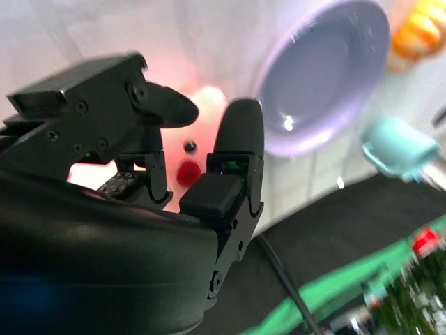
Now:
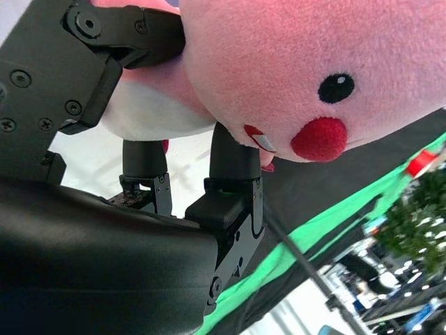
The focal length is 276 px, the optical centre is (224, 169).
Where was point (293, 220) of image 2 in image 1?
[302, 277]
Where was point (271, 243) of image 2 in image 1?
[279, 295]
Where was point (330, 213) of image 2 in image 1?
[336, 275]
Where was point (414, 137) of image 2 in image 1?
[417, 214]
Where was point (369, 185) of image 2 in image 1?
[374, 253]
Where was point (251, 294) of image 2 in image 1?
out of view
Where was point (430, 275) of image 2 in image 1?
out of view
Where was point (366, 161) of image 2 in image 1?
[372, 230]
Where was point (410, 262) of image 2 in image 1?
out of view
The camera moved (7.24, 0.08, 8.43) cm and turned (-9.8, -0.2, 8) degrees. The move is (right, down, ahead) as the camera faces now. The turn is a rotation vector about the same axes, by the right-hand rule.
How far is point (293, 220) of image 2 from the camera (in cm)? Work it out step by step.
In image 1: (302, 277)
Lens distortion: small
With the camera's turn undone = (302, 277) rotated by (9.8, 0.2, -8) degrees = (310, 215)
Parallax in x = 310 - 293 = 17 px
Pixels from centre = 310 - 224 = 86 px
Depth = (focal length · move right - pixels from centre · move ahead) / parallax = (276 · 7.24 - 86 · 8.43) / 17 = (1998.24 - 724.98) / 17 = 1273.26 / 17 = 74.9 cm
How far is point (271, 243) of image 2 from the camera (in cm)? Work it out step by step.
In image 1: (279, 295)
Lens distortion: small
With the camera's turn undone = (279, 295) rotated by (9.8, 0.2, -8) degrees = (290, 234)
Parallax in x = 290 - 271 = 19 px
Pixels from centre = 290 - 224 = 66 px
Depth = (focal length · move right - pixels from centre · move ahead) / parallax = (276 · 7.24 - 66 · 8.43) / 19 = (1998.24 - 556.38) / 19 = 1441.86 / 19 = 75.9 cm
